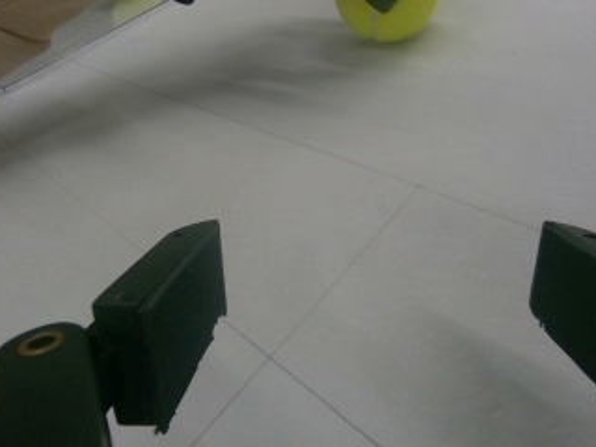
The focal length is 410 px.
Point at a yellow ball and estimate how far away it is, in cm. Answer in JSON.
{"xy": [386, 27], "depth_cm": 24.1}
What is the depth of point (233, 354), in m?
0.140
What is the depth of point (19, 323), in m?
0.171
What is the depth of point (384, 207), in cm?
17.2
